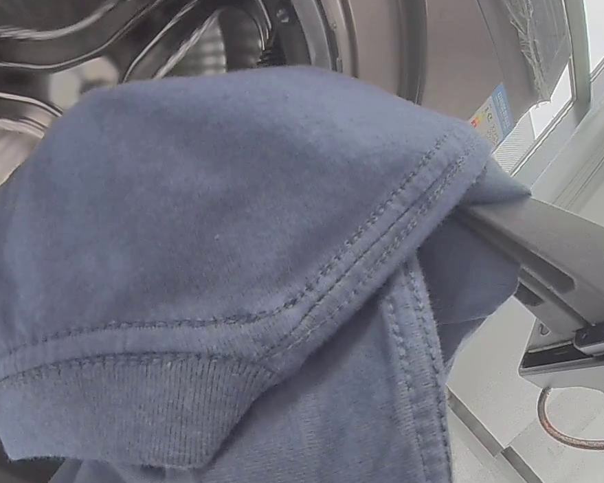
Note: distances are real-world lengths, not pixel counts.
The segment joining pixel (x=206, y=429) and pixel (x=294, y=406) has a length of 0.02 m.
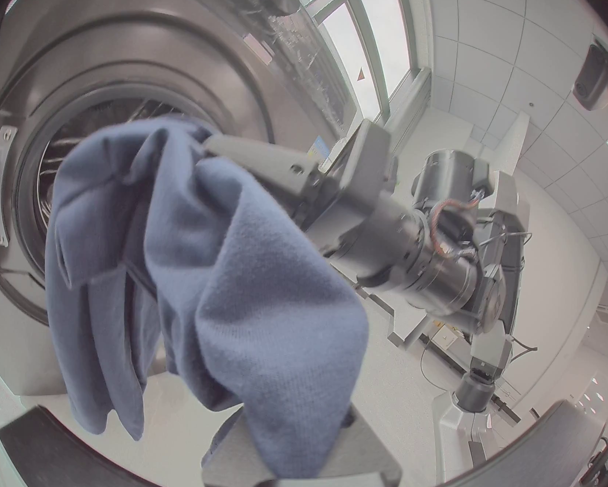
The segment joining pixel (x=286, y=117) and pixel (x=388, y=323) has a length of 2.33 m.
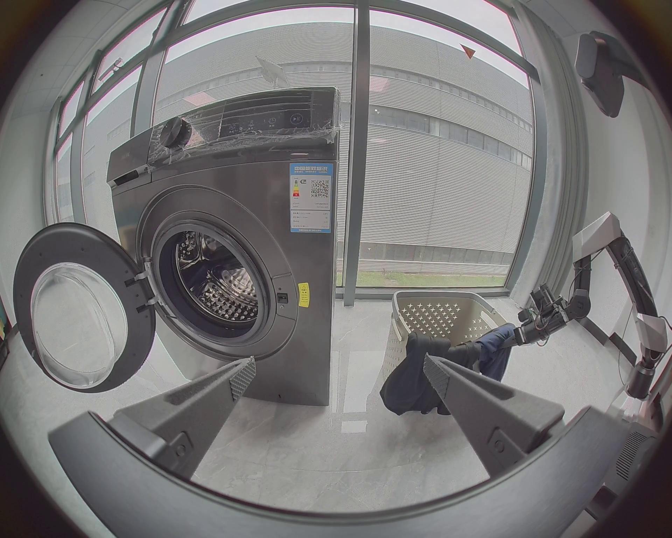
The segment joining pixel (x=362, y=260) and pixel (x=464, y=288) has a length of 0.90 m.
